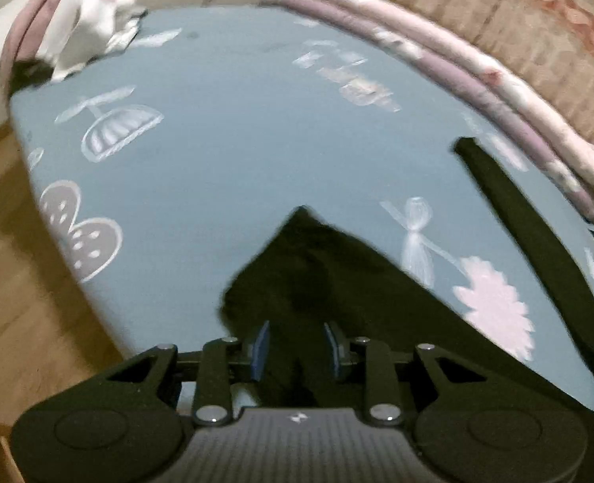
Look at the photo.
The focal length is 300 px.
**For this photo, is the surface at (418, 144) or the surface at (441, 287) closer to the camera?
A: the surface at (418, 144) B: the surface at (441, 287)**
B: the surface at (441, 287)

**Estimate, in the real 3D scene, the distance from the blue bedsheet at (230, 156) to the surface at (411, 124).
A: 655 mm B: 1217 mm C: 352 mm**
C: 352 mm

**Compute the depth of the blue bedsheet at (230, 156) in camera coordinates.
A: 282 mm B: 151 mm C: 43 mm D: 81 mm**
A: 282 mm

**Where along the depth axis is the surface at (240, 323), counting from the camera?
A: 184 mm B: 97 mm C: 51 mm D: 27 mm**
A: 184 mm

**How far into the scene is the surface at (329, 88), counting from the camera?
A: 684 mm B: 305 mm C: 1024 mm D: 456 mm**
D: 456 mm

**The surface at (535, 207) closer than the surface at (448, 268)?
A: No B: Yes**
A: No

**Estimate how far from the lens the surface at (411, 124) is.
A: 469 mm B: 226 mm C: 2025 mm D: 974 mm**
A: 469 mm

